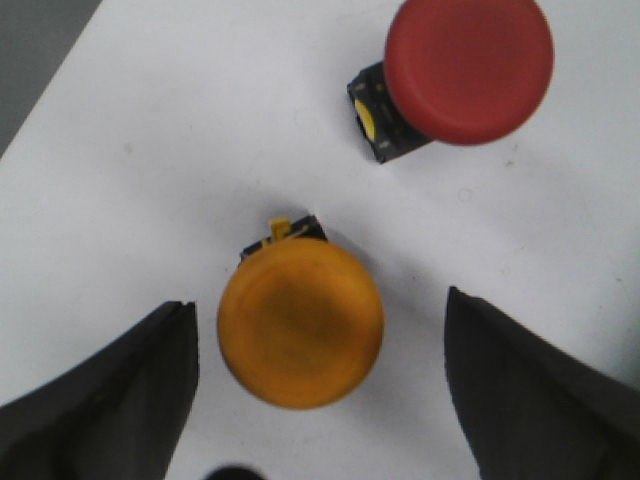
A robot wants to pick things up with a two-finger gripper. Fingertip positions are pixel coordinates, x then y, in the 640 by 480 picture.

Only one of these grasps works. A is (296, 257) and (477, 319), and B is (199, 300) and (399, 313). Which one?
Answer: B

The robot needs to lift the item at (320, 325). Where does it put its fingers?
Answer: [[191, 306], [405, 289]]

